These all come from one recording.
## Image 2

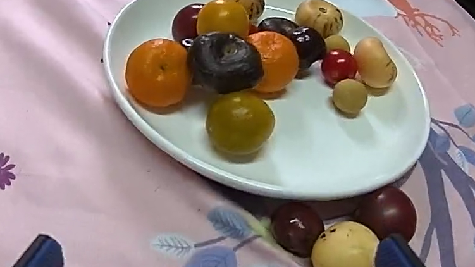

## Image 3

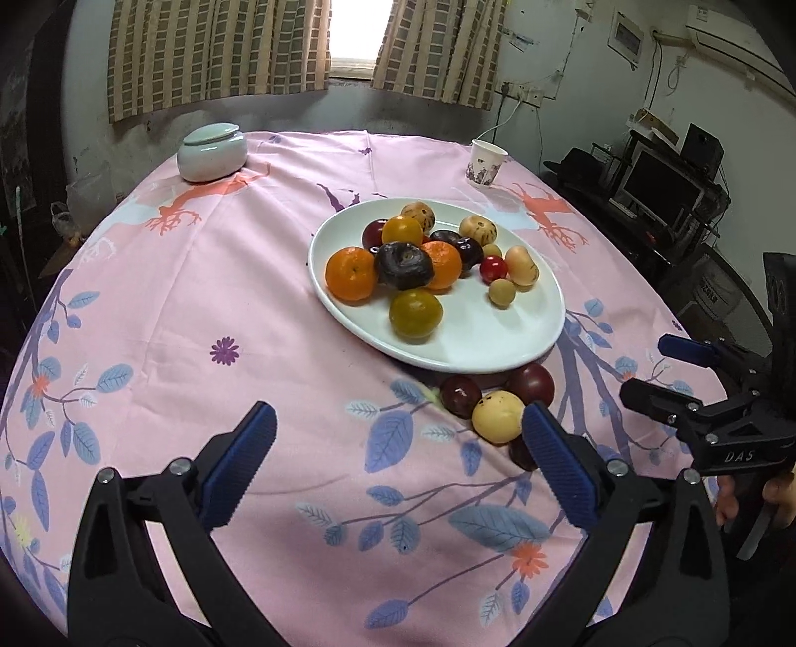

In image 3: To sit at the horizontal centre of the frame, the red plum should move left.
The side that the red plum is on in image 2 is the right.
